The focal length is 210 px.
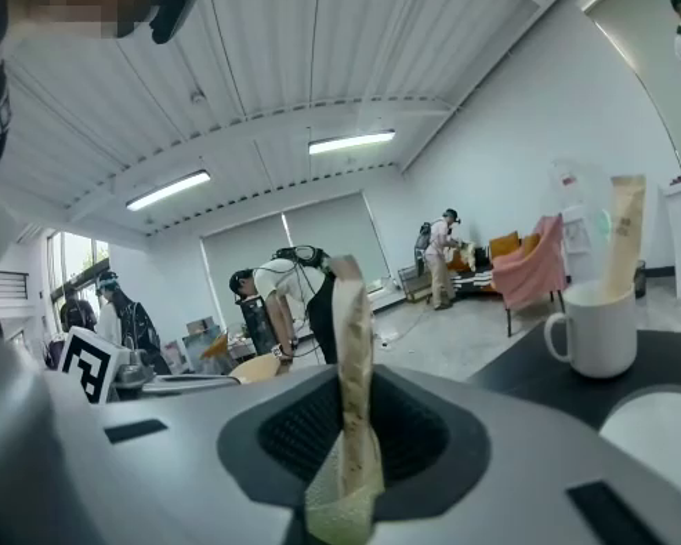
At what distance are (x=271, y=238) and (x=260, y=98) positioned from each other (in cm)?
268.6

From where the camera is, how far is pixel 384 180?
4.38 m

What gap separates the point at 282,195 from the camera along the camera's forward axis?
406.3 cm

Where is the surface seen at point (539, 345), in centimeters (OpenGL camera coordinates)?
(31.8, -12.5, -24.2)

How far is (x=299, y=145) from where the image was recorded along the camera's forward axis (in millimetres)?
2827

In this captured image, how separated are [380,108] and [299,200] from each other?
2.42 m

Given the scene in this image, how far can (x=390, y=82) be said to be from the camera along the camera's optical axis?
192.4cm

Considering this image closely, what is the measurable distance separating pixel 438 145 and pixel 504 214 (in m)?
1.77

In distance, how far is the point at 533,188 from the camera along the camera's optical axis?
1.81 m

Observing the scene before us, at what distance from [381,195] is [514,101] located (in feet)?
10.11

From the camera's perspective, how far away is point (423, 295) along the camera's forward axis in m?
3.96

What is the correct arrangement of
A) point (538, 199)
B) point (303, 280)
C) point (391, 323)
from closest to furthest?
point (303, 280), point (538, 199), point (391, 323)

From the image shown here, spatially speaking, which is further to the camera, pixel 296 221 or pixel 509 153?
pixel 296 221

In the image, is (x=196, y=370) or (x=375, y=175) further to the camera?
(x=375, y=175)

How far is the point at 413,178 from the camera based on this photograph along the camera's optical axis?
4148 mm

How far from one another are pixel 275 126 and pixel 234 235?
2.58 m

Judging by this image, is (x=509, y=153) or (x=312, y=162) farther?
(x=312, y=162)

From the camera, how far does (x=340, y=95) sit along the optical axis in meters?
2.03

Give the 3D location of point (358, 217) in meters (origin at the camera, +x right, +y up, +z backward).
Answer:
(0.378, 1.193, -4.366)

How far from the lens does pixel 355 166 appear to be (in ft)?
13.29

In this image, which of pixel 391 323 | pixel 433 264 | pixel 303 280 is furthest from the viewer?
pixel 391 323

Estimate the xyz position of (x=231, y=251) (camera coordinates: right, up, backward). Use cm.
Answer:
(-222.3, 40.2, -401.6)

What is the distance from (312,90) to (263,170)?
1.67 m
